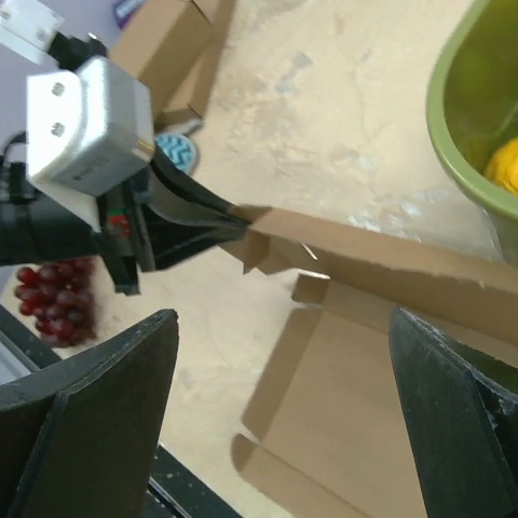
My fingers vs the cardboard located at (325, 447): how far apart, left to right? right 4 cm
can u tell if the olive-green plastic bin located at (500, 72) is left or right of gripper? right
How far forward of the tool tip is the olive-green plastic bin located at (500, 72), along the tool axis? 18 cm
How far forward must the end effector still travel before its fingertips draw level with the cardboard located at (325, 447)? 3 cm
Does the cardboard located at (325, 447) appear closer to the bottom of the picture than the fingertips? yes
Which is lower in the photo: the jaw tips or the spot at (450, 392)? the spot at (450, 392)
